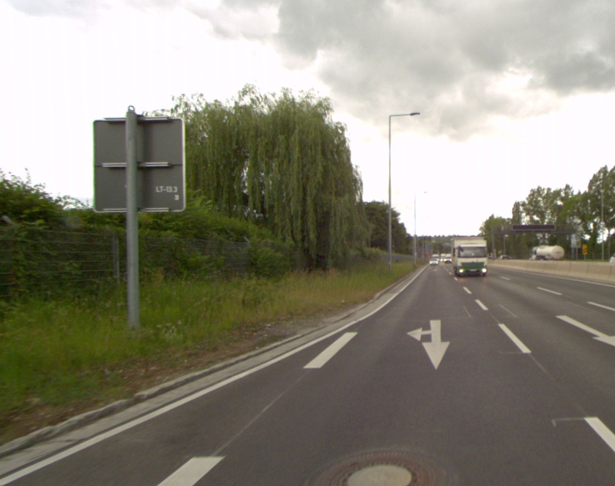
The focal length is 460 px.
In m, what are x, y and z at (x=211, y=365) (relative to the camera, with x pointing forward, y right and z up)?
(8.23, -1.43, -2.02)

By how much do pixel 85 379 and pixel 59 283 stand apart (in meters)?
5.93

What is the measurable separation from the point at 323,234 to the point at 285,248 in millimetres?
3593

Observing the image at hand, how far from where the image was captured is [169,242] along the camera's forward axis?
579 inches

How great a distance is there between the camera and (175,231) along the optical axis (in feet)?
50.7

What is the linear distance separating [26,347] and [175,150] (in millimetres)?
3966

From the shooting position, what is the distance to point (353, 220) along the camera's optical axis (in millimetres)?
25748

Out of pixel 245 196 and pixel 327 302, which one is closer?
pixel 327 302

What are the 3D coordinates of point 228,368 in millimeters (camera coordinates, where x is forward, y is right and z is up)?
(7968, -1143, -2029)

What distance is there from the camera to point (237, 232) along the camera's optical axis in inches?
804

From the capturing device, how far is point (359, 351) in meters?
8.29

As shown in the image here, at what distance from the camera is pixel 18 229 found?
36.8 feet

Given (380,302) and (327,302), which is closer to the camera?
(327,302)

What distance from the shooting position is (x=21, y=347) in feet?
25.7

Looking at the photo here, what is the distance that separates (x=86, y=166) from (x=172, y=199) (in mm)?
1674

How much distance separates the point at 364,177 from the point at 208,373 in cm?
2544

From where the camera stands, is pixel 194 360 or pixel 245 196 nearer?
pixel 194 360

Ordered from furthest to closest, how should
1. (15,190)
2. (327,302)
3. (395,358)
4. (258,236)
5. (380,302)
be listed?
(258,236), (380,302), (327,302), (15,190), (395,358)

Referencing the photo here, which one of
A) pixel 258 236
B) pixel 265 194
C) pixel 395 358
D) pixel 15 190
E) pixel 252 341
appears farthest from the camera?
pixel 265 194

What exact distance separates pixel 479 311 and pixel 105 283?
9074 millimetres

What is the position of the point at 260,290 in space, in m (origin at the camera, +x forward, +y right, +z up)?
(15.48, -1.25, -1.52)

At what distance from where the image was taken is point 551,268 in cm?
3041

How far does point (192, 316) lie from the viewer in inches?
430
